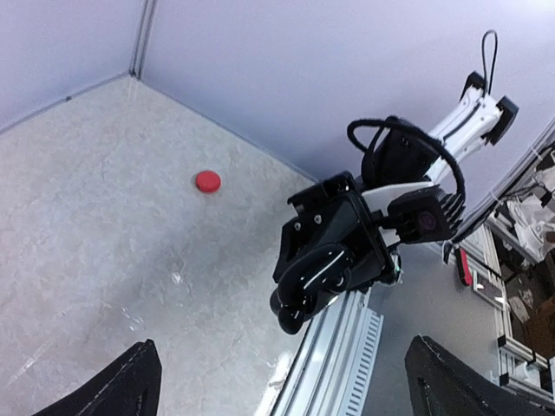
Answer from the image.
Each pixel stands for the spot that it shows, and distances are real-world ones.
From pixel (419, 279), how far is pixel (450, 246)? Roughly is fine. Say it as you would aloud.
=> eighteen centimetres
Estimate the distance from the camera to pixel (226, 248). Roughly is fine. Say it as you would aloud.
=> fifty centimetres
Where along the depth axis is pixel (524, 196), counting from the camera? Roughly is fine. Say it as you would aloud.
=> fifty-six centimetres
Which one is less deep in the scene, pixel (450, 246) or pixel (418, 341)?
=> pixel (418, 341)
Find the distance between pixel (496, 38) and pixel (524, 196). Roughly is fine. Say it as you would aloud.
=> thirty-seven centimetres
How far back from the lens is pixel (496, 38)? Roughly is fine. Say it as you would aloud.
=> forty-five centimetres
